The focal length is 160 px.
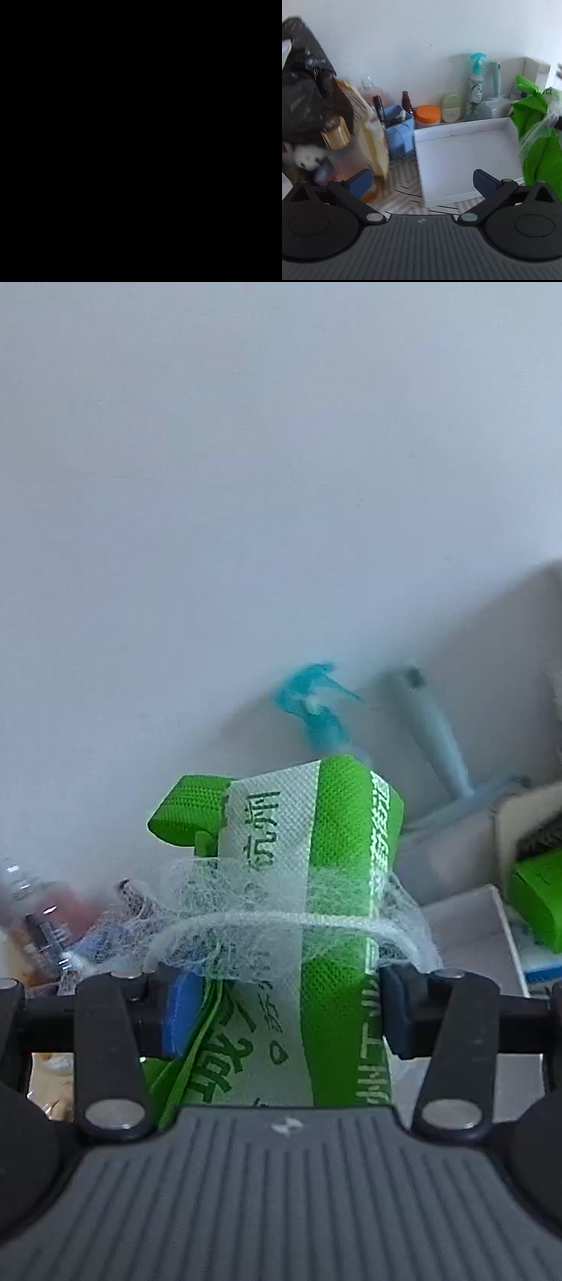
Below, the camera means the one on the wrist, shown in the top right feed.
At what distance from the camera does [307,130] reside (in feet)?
0.712

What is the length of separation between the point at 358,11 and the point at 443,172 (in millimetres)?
412

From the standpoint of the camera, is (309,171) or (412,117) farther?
(412,117)

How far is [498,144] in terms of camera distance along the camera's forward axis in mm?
389

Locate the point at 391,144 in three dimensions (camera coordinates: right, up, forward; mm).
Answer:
(-63, -10, 330)

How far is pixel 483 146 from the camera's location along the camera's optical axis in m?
0.388

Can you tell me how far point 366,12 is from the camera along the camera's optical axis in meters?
0.255

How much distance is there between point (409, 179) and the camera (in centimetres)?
34.4

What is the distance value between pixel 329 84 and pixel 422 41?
22.9 centimetres

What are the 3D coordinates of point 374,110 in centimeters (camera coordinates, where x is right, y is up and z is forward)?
(-10.3, 6.3, 33.2)

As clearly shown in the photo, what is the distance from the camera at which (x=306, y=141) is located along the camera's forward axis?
22.9 cm

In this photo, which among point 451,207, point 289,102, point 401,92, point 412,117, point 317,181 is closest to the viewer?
point 289,102

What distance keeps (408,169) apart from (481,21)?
41.9 cm

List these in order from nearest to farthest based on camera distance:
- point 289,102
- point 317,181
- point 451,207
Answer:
point 289,102, point 317,181, point 451,207

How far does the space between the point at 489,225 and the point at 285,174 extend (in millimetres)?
352

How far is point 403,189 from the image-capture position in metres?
0.327

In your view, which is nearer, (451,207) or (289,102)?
(289,102)

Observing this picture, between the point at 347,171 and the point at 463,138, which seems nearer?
the point at 347,171

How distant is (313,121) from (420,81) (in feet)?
0.907

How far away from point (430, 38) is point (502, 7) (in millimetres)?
237

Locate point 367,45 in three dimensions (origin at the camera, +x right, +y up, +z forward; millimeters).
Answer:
(-125, 215, 307)

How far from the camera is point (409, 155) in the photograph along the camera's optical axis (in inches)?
14.47

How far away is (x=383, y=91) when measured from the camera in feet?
1.225
